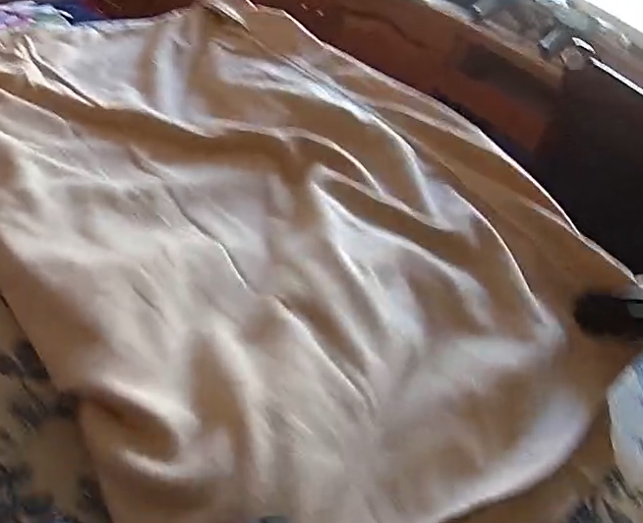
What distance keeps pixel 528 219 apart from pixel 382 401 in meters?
0.14

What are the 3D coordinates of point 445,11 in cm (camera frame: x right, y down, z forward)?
(31.4, -58.5, 131.6)

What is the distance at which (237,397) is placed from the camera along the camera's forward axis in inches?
5.60

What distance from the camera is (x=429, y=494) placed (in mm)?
159

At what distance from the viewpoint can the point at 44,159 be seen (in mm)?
228

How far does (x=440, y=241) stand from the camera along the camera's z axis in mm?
244

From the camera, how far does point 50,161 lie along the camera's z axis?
0.754ft

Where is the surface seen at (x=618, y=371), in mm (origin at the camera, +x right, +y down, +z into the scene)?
(127, 38, 230)

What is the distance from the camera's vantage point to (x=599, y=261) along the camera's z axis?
0.25 metres

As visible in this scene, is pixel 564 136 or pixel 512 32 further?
pixel 512 32

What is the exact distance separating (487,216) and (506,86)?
3.719ft

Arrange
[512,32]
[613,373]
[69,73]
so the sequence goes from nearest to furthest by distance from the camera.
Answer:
1. [613,373]
2. [69,73]
3. [512,32]

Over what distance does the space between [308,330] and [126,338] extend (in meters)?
0.05

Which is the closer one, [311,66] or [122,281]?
[122,281]

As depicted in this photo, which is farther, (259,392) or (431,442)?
(431,442)

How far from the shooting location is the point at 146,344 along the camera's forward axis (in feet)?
0.50

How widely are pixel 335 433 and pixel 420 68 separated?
53.49 inches

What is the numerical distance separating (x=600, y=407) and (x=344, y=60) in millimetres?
242

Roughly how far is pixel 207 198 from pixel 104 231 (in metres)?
0.05

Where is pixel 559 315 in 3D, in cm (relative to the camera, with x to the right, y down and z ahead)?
(10.1, 1.8, 24.1)

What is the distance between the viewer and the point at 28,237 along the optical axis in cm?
18.2

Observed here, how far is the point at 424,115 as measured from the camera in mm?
322

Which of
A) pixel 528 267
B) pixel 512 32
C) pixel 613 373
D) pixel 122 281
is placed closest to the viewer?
pixel 122 281
